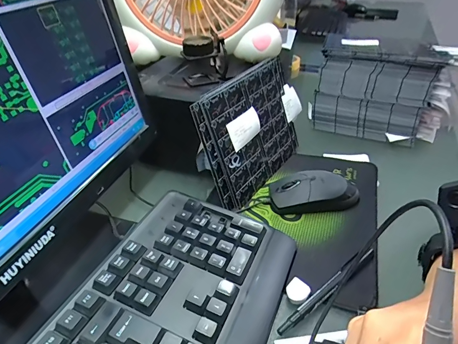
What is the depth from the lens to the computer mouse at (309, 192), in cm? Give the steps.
Edge pixels: (269, 194), (357, 187)
Actual span parallel to the image plane ≈ 11.1 cm
Span in the image = √((357 − 269)² + (194 − 187)²) = 88 px
Focal length ≈ 330 px
Depth = focal length × actual span / span in the image = 330 × 11.1 / 88 = 41.6 cm
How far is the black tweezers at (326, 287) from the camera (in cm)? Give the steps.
Edge pixels: (278, 335), (372, 248)
Actual span parallel to the image plane ≈ 12.3 cm
Span in the image = √((372 − 278)² + (335 − 248)²) = 128 px
Depth = focal length × actual span / span in the image = 330 × 12.3 / 128 = 31.7 cm
